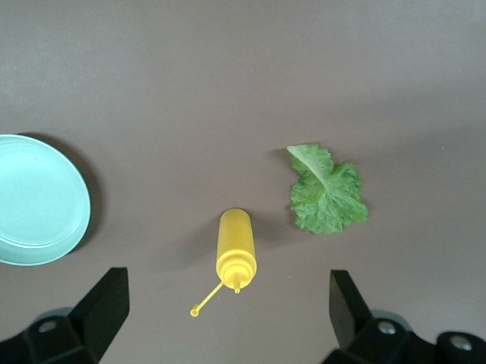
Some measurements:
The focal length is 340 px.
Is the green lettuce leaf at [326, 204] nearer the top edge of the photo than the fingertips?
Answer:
yes
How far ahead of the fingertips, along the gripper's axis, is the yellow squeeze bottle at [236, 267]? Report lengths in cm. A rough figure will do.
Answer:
21 cm
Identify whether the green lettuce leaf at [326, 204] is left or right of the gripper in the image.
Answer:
right
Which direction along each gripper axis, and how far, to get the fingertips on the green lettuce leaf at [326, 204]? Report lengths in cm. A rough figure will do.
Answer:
right: 12 cm, then down: 6 cm, then forward: 35 cm
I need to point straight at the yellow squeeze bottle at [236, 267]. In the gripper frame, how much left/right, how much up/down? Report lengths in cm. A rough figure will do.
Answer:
left: 1 cm, then down: 9 cm
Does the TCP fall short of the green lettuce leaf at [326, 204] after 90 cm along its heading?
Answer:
no
